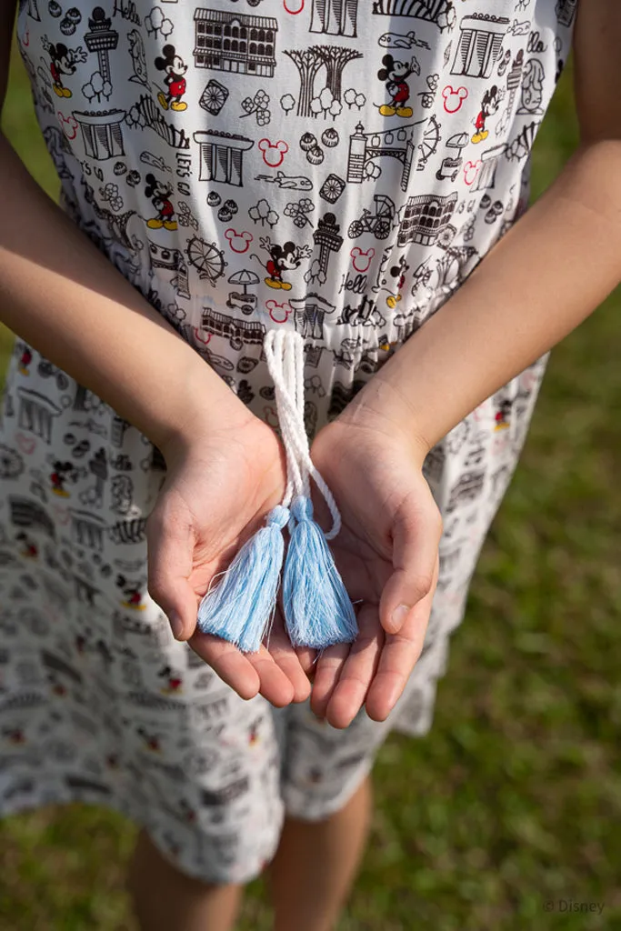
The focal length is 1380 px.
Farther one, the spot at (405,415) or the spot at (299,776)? The spot at (299,776).
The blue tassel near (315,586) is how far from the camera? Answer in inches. 23.0 inches.
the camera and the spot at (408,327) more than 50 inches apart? Nope.
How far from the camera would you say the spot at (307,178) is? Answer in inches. 21.9 inches.
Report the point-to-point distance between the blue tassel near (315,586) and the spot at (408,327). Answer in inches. 5.0 inches.
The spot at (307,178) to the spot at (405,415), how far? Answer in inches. 4.3 inches.
